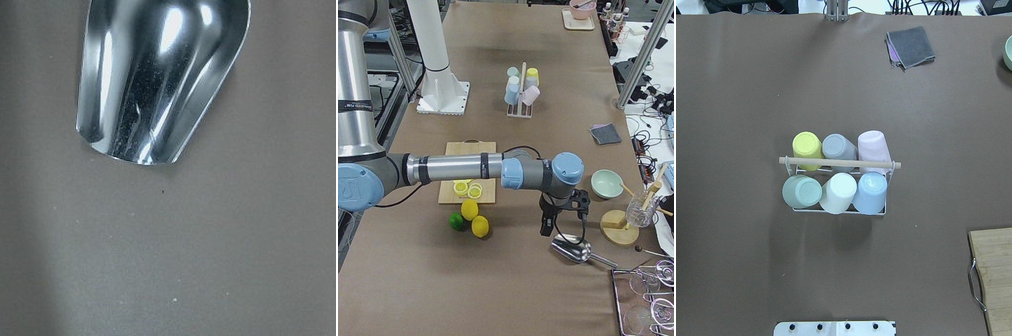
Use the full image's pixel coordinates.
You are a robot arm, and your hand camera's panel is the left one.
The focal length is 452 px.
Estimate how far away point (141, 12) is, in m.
0.286
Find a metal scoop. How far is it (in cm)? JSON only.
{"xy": [162, 52], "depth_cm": 29.0}
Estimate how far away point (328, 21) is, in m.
0.315
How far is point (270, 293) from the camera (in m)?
0.329
